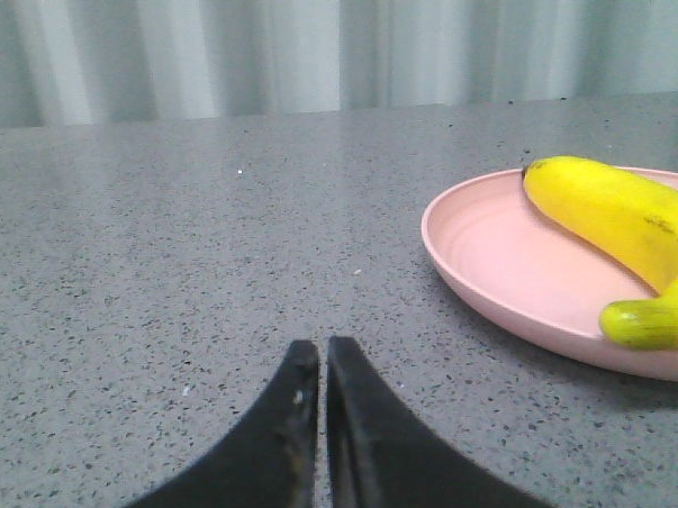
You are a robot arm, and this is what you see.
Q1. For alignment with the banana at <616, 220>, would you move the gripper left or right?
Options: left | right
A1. right

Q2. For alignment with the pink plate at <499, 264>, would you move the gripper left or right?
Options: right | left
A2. right

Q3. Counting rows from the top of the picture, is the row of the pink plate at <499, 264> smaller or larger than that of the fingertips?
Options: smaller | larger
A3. smaller

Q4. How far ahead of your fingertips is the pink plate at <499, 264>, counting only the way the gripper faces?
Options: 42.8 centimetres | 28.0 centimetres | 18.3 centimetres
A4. 18.3 centimetres

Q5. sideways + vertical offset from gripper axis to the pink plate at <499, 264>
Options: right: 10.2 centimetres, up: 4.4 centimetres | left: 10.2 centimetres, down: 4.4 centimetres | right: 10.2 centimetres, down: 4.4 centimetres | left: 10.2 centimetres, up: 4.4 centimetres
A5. right: 10.2 centimetres, down: 4.4 centimetres

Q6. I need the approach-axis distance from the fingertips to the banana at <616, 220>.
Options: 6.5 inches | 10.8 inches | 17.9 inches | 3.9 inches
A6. 6.5 inches

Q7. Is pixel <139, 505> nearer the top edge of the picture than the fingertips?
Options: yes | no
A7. no

